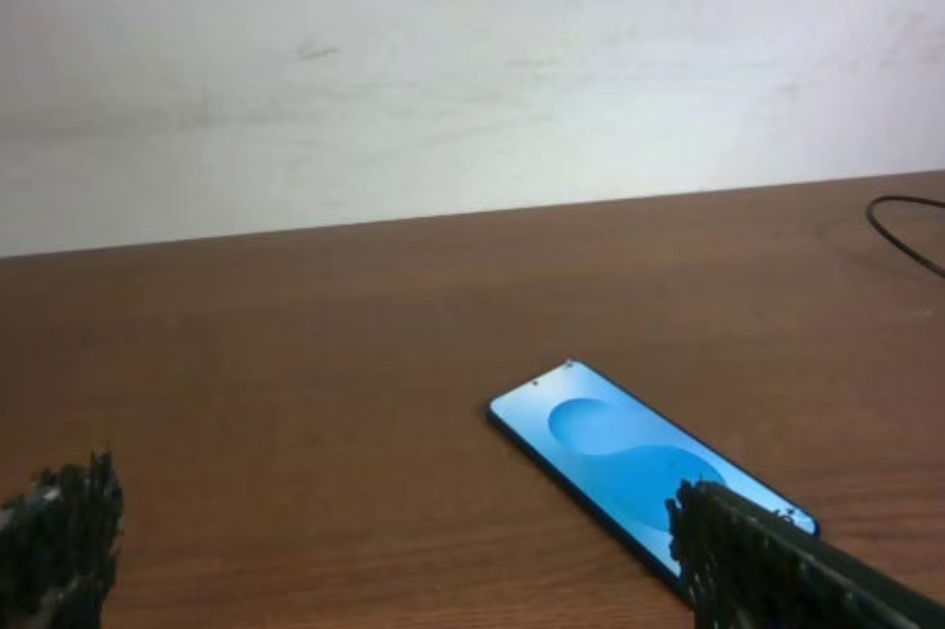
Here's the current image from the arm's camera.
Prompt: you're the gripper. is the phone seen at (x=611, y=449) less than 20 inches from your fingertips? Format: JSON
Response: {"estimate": true}

